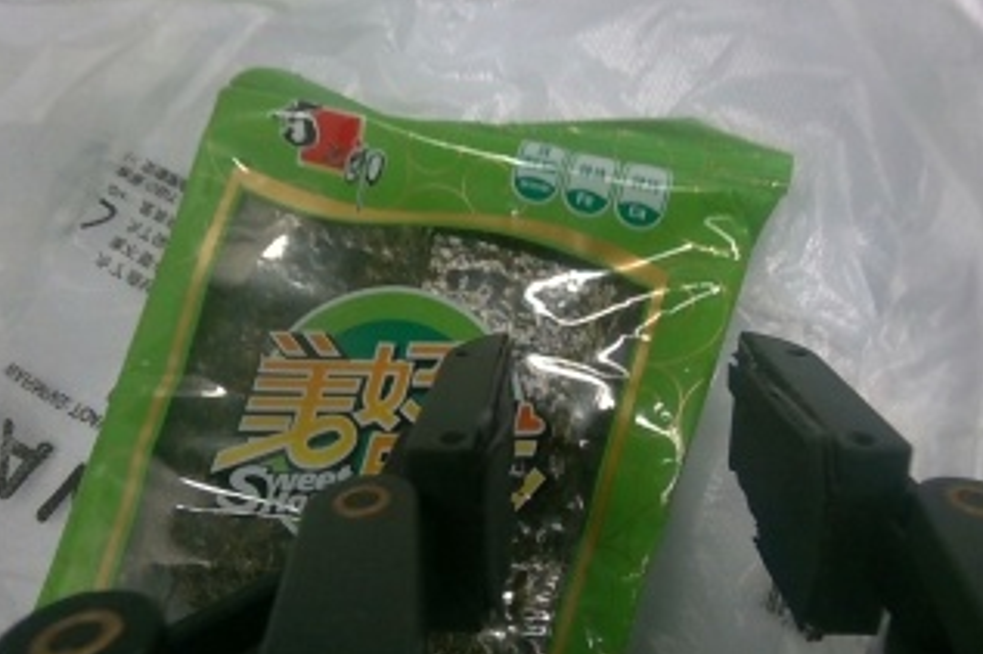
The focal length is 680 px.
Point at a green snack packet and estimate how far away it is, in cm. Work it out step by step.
Pixel: (382, 237)
Opposite edges: (152, 288), (678, 465)
Span in pixels = √((678 − 152)² + (465 − 288)²) = 555 px
Actual span ≈ 10.4 cm
Depth = focal length × actual span ÷ span in pixels = 680 × 10.4 ÷ 555 = 12.7 cm
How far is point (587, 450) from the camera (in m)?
0.120
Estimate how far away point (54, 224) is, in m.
0.161
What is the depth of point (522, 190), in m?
0.125
